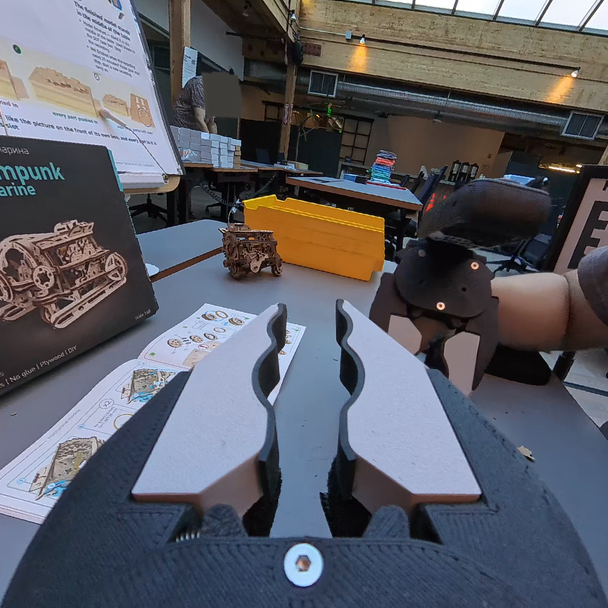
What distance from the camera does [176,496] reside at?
0.201ft

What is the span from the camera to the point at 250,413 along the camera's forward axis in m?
0.079

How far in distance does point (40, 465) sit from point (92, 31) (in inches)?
18.03

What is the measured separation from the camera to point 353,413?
0.256ft

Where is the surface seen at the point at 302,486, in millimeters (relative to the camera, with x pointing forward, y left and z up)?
(216, 0, -127)

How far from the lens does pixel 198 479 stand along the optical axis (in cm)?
6.4

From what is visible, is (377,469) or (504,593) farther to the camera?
(377,469)

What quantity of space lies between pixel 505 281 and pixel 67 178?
0.471 metres

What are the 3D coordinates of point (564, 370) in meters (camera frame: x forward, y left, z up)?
(0.826, -0.681, -0.176)

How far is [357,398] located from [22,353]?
286 mm

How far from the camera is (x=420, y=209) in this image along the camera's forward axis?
182.8 cm

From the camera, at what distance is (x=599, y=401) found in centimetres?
170.4

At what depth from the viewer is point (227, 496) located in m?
0.064

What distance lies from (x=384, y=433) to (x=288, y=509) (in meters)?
0.166

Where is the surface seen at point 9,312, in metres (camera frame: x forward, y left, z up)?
(0.249, 0.214, -0.008)

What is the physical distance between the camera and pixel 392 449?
0.069m

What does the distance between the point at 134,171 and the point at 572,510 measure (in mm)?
563

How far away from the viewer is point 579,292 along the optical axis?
1.299ft
